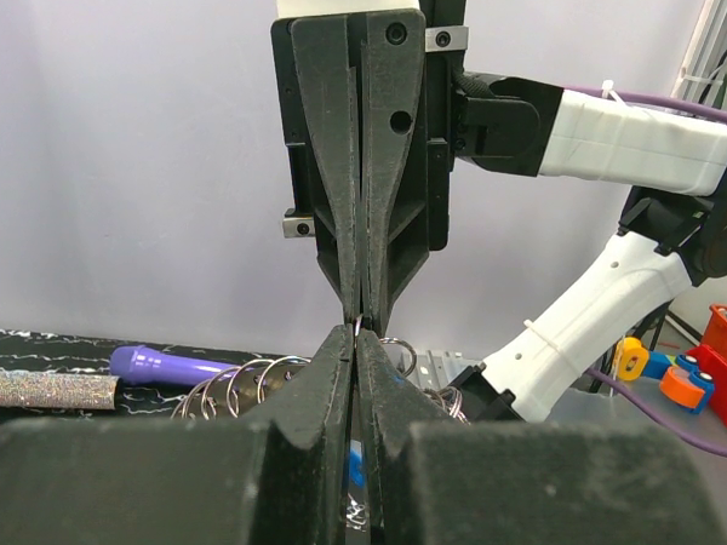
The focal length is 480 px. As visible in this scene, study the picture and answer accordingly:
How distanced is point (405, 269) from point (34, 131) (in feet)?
2.01

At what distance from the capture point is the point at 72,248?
0.67 m

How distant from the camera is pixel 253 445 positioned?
38mm

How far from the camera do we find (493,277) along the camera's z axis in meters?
0.71

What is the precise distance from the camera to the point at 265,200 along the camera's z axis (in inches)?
25.07

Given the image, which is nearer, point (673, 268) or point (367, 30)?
point (367, 30)

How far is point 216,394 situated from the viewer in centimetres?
58.9

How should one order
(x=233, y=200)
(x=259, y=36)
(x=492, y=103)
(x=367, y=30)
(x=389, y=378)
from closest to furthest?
(x=389, y=378) < (x=367, y=30) < (x=492, y=103) < (x=259, y=36) < (x=233, y=200)

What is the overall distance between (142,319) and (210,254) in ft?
0.52

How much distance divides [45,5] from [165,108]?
0.540ft

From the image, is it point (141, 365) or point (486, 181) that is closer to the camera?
point (141, 365)

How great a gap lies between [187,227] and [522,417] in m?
0.49

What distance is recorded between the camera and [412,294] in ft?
2.36

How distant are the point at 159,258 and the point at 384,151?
0.58 meters

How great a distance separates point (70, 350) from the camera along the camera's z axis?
0.66m

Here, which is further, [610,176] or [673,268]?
[673,268]

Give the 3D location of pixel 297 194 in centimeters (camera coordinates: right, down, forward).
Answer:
(-3.2, -3.7, 22.8)

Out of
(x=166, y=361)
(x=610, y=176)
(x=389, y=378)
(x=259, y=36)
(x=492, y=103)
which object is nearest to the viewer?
(x=389, y=378)

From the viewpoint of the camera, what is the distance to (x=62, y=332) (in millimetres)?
707

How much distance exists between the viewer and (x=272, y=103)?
585 mm

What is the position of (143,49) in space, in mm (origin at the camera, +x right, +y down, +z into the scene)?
(-260, -264, 559)

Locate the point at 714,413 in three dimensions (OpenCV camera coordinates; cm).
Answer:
(52.5, 21.1, 70.1)

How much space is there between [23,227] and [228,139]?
1.060 feet
